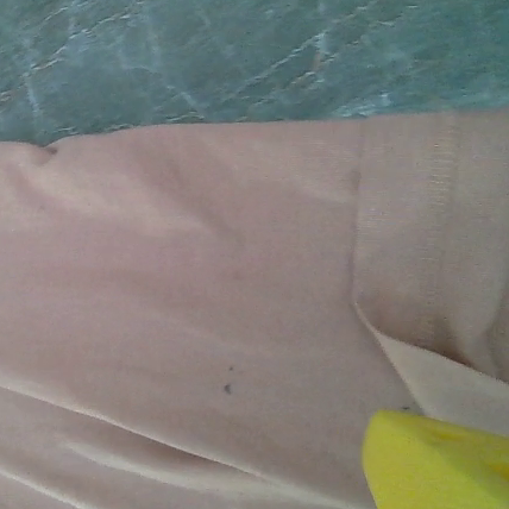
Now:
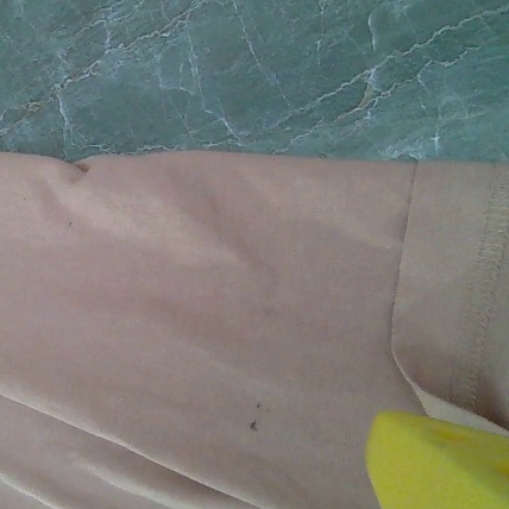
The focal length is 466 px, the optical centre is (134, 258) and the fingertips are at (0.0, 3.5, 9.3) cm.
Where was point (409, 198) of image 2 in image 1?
[360, 153]
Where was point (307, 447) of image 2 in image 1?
[280, 405]
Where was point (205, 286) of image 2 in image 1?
[174, 255]
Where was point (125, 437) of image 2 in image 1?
[105, 411]
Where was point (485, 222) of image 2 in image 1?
[433, 169]
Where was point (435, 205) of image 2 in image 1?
[385, 157]
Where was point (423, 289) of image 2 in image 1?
[380, 239]
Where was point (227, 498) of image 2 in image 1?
[206, 463]
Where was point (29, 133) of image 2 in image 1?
[0, 123]
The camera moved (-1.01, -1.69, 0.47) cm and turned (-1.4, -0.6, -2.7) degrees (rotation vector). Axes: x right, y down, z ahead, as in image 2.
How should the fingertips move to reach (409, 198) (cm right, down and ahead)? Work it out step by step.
In image 1: (360, 153)
Lens distortion: small
Without the rotation = (360, 153) rotated by (1.4, 0.6, 2.7) degrees = (372, 151)
Parallax in y = 151 − 198 = -47 px
Pixels from centre = 151 − 258 = -107 px
Depth = (focal length × move down − pixels from centre × move ahead) ÷ parallax = (466 × (-1.69) − (-107) × 0.47) ÷ (-47) = (-787.54 − (-50.29)) ÷ (-47) = -737.25 ÷ (-47) = 15.7 cm
Right of the camera = (x − centre x) × depth ÷ focal length = (409 − 134) × 15.7 ÷ 466 = 9.3 cm
Down from the camera = (y − centre y) × depth ÷ focal length = (198 − 258) × 15.7 ÷ 466 = -2.0 cm
Offset = (right, down, depth) − fingertips = (9.3, -2.0, 15.7) − (0.0, 3.5, 9.3) = (9.3, -5.5, 6.4) cm
Between the fingers? no
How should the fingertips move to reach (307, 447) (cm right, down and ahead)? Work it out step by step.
In image 1: (280, 405)
Lens distortion: small
Without the rotation = (280, 405) rotated by (1.4, 0.6, 2.7) degrees = (277, 400)
Parallax in y = 400 − 447 = -47 px
Pixels from centre = 400 − 258 = 142 px
Depth = (focal length × move down − pixels from centre × move ahead) ÷ parallax = (466 × (-1.69) − 142 × 0.47) ÷ (-47) = (-787.54 − 66.74) ÷ (-47) = -854.28 ÷ (-47) = 18.2 cm
Right of the camera = (x − centre x) × depth ÷ focal length = (307 − 134) × 18.2 ÷ 466 = 6.8 cm
Down from the camera = (y − centre y) × depth ÷ focal length = (447 − 258) × 18.2 ÷ 466 = 7.4 cm
Offset = (right, down, depth) − fingertips = (6.8, 7.4, 18.2) − (0.0, 3.5, 9.3) = (6.8, 3.9, 8.9) cm
Between the fingers? no
